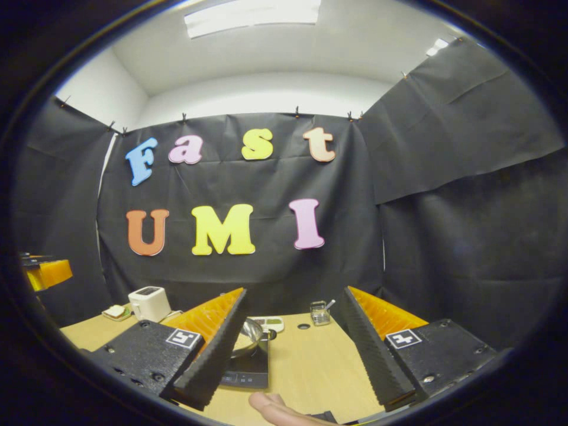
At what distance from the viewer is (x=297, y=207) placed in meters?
1.04

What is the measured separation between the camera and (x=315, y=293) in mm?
951

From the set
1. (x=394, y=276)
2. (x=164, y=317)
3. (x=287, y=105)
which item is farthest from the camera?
(x=287, y=105)

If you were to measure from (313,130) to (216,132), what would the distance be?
683 millimetres

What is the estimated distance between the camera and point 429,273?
23.92 inches

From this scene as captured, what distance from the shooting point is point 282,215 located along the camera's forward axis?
1052 mm

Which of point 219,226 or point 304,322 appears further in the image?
point 219,226

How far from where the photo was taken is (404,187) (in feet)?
2.61

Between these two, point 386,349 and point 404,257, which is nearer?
point 386,349

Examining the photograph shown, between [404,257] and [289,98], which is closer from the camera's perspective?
[404,257]

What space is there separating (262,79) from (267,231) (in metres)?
1.64

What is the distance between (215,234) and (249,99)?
1.25 metres

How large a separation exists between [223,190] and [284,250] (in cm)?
52.9

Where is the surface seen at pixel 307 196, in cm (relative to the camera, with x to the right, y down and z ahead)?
(13.3, -10.9, 107.5)

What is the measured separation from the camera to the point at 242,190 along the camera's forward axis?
108.7cm

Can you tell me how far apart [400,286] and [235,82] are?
218.2cm

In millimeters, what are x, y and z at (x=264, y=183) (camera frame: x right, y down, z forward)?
(-117, -196, 1106)

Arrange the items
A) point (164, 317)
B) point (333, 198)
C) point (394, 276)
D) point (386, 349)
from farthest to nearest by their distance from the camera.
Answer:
point (333, 198) → point (394, 276) → point (164, 317) → point (386, 349)

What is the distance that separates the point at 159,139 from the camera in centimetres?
103.7

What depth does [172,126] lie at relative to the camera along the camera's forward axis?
1.08 meters

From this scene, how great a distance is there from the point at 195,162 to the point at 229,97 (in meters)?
0.77

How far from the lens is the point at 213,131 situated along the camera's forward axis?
116.4 cm

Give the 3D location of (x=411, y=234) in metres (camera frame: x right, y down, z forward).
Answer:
(0.604, 0.114, 0.752)
